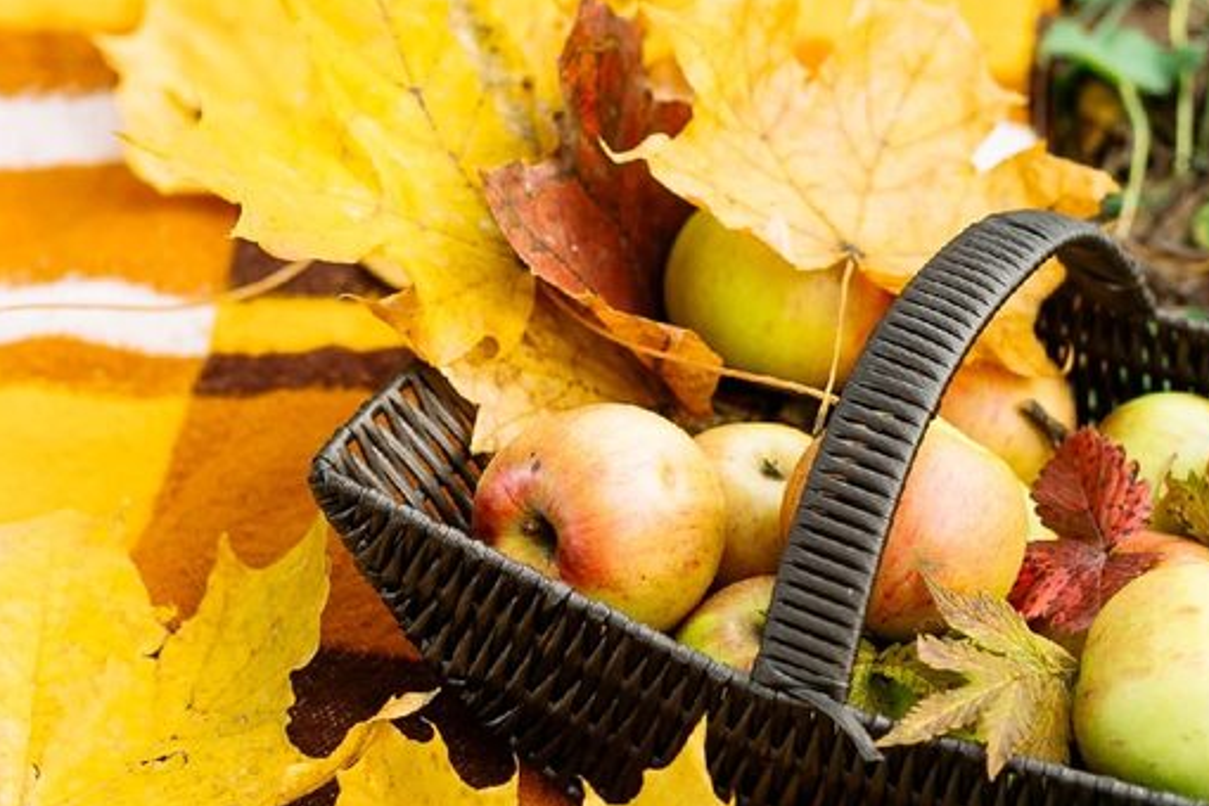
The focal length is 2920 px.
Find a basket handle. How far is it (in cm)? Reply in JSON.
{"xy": [899, 430], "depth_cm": 70.2}
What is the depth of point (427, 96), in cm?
86.1
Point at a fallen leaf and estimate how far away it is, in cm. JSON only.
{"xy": [91, 726], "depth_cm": 79.9}
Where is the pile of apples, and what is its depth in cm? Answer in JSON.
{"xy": [970, 527], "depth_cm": 74.7}
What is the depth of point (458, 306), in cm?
82.1
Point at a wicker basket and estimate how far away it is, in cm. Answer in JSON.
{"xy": [795, 688], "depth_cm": 70.3}
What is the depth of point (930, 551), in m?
0.744
